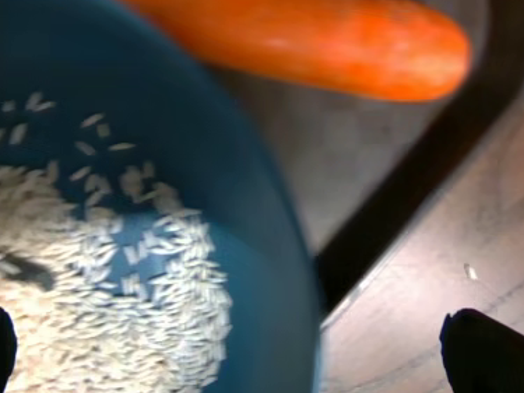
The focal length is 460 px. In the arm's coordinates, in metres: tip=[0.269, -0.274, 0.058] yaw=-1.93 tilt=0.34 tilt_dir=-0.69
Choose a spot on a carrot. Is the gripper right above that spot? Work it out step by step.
Carrot: pixel (333, 38)
Going straight down, the gripper lands at: (210, 254)
Error right in the image ≈ 0.034 m
Error up in the image ≈ 0.066 m
Image right, in the arm's axes = (cos(yaw), sin(yaw)) = (cos(-1.93), sin(-1.93)) = (-0.352, -0.936)
Image up, in the arm's axes = (-sin(yaw), cos(yaw)) = (0.936, -0.352)
Move = error right × image right + error up × image up = 0.034 × (-0.352, -0.936) + 0.066 × (0.936, -0.352) = (0.050, -0.055) m
New position = tip + move = (0.269, -0.274) + (0.050, -0.055) = (0.319, -0.329) m
Distance to move = √(0.050² + (-0.055)²) = 0.074 m
Lined up (within 0.02 m)? 0.074 ≥ 0.02, so no
